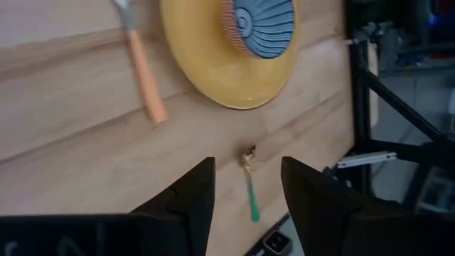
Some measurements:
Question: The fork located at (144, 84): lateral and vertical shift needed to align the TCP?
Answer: Left: 114 mm; up: 12 mm

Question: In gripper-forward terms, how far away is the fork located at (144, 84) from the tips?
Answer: 186 mm

